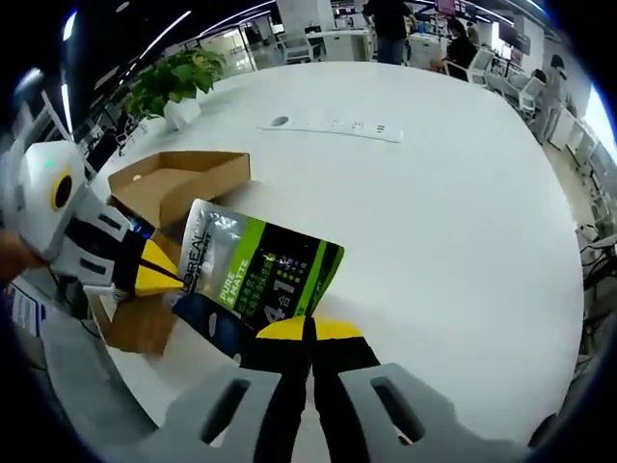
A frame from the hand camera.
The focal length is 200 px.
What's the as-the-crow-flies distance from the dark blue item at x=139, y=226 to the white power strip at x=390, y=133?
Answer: 44.3 cm
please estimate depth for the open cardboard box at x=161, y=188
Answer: 26.9 cm
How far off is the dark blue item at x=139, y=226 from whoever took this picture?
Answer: 23.2 cm
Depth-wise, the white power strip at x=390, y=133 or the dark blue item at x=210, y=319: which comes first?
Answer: the dark blue item
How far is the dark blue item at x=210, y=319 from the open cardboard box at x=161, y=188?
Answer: 24.9 cm
